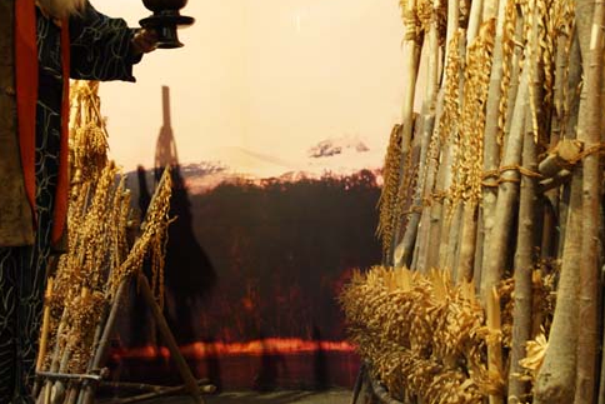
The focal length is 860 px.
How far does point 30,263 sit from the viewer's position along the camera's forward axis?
2264 mm

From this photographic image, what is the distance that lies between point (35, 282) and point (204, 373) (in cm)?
153

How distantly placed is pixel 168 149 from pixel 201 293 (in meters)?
0.64

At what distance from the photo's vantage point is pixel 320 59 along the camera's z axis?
145 inches

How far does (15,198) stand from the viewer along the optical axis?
7.02 feet

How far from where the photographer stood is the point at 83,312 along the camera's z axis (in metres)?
3.01

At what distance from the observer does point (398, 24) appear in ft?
11.7

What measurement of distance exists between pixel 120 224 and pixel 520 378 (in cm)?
209

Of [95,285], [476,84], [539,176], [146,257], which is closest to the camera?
[539,176]

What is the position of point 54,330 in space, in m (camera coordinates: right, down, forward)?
(-0.84, 0.43, 3.11)

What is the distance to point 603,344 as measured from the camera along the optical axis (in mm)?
1359

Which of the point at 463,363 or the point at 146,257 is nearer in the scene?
the point at 463,363

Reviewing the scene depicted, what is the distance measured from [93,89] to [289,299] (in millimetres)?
1163

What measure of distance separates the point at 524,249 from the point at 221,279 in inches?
95.8

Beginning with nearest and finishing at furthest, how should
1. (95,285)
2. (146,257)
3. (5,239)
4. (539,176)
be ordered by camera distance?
(539,176) → (5,239) → (95,285) → (146,257)

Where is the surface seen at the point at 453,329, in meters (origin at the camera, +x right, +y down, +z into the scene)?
(0.27, 0.23, 1.54)

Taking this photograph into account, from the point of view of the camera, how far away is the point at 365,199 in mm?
3615

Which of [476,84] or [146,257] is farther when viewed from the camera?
[146,257]

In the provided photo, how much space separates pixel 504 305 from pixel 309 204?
2.22m

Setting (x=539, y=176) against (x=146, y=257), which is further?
(x=146, y=257)

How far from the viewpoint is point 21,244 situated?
2157 millimetres

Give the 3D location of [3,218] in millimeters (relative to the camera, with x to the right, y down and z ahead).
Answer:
(-689, 32, 2105)

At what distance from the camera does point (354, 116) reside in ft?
11.9
